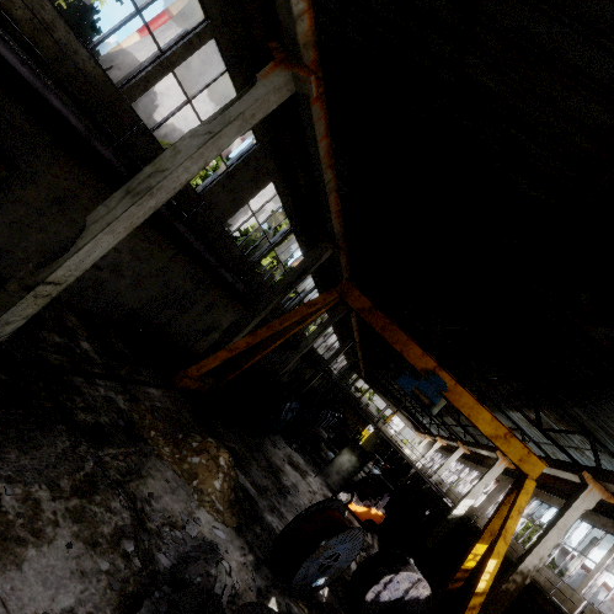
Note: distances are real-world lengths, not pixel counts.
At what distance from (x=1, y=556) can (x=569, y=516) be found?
14110 mm

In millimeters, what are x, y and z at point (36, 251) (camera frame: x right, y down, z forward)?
(-6665, -1343, 10462)

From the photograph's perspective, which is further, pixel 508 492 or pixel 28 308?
pixel 508 492

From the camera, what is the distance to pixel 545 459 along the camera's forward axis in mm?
15666

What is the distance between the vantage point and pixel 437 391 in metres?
12.9

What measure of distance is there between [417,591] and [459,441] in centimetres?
2386

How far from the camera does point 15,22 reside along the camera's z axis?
23.6 ft

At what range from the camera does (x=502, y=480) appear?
26.3 metres

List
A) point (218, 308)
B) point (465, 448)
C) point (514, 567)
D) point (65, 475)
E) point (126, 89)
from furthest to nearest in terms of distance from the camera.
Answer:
1. point (465, 448)
2. point (218, 308)
3. point (514, 567)
4. point (126, 89)
5. point (65, 475)

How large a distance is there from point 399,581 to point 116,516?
7.36 metres

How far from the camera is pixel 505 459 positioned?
793 inches

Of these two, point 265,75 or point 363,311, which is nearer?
point 265,75

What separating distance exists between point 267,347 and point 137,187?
8.80 metres

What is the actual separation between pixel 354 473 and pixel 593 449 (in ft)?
30.1

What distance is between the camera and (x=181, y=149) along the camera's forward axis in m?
7.69

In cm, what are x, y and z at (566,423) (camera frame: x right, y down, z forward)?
(1062, 479, 1505)

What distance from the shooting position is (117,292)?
1352cm

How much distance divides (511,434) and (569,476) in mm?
3785

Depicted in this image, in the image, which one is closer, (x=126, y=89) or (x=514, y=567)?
(x=126, y=89)

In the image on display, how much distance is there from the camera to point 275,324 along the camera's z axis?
14.0 meters

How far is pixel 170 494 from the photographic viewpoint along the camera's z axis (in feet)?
26.9

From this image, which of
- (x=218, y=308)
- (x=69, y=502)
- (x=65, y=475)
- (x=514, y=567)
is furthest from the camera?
(x=218, y=308)

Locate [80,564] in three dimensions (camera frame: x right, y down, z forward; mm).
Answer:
(-2910, 3348, 5253)
